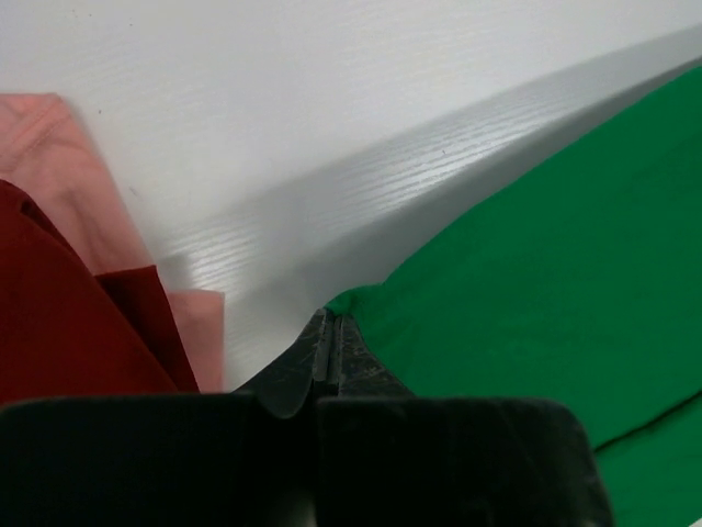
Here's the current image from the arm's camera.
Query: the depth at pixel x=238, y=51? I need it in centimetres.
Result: 23.6cm
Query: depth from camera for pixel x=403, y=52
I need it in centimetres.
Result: 25.2cm
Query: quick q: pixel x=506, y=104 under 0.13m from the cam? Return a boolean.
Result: false
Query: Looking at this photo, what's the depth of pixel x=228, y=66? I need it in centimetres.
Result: 23.5cm
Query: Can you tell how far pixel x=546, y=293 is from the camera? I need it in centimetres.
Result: 27.0cm
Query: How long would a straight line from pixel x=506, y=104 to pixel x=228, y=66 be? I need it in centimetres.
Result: 16.8cm
